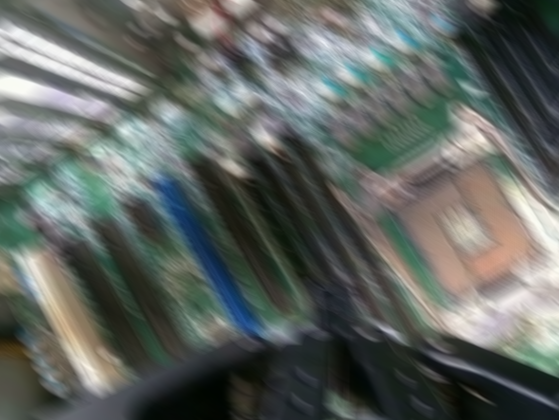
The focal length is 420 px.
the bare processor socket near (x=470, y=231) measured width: 5 centimetres
